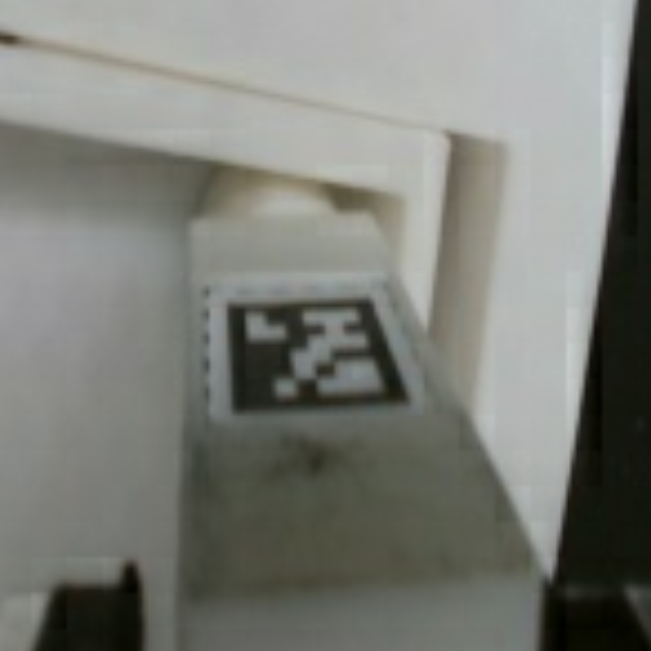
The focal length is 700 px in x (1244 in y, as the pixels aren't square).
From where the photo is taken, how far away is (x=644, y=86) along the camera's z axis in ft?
0.517

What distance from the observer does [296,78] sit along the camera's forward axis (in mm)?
115

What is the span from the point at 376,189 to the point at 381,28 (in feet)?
0.051

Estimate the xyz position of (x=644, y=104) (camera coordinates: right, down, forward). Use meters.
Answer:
(0.070, -0.027, 0.159)

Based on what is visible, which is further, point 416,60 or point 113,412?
point 113,412

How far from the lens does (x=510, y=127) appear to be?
123mm

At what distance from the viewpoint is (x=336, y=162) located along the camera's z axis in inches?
4.70

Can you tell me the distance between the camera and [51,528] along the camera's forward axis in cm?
15.1

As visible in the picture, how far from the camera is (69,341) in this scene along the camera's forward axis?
0.144 m

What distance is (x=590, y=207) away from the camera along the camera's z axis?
12.9 cm

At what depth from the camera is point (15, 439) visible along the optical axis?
0.478ft

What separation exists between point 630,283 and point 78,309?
0.123m

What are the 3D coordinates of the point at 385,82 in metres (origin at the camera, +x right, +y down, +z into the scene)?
(0.010, -0.023, 0.118)

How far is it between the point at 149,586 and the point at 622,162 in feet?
0.387

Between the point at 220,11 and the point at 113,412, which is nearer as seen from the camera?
the point at 220,11

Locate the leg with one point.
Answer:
(341, 443)

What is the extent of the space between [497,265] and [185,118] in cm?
5.7

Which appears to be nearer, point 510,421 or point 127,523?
point 510,421
